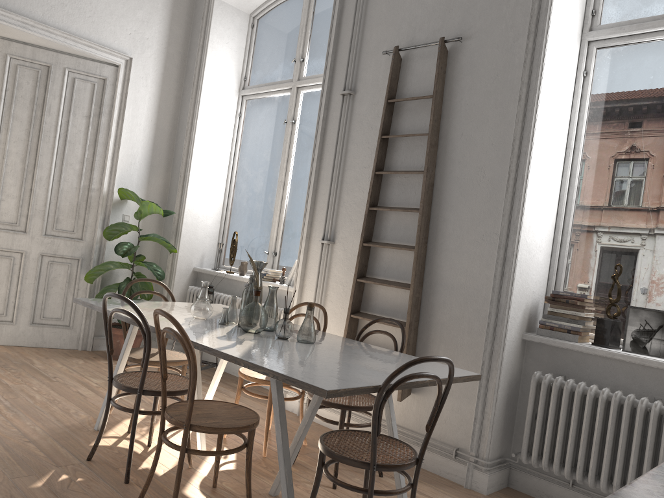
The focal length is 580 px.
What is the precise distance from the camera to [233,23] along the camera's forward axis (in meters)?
6.10

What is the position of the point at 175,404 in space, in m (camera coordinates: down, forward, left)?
(0.72, 2.73, 0.74)

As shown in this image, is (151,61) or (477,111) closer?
(477,111)

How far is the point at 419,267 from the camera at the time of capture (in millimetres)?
3753

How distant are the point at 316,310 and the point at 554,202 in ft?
6.22

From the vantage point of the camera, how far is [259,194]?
232 inches

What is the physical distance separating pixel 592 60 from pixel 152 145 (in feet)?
13.8

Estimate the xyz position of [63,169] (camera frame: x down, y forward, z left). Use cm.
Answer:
(-81, 551, 257)

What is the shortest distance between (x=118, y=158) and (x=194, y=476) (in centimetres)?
365

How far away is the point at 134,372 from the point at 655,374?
285cm

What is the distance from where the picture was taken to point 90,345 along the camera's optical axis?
566 cm

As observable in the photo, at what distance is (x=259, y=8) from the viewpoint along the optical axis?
242 inches

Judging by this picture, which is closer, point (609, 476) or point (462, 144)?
point (609, 476)

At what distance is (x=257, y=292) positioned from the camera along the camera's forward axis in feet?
10.2

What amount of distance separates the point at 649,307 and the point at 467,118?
1.57 meters

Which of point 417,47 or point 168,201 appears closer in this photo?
point 417,47

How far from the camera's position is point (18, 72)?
17.5 ft

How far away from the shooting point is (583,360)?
332 cm

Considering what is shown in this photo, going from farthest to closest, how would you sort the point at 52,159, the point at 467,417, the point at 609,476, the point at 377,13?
the point at 52,159 → the point at 377,13 → the point at 467,417 → the point at 609,476

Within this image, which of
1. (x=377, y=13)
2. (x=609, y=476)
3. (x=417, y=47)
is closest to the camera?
(x=609, y=476)

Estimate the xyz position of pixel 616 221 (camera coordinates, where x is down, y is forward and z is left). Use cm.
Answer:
(-20, 350, -173)

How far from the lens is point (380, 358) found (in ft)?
9.39

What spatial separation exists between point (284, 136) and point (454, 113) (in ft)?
7.59
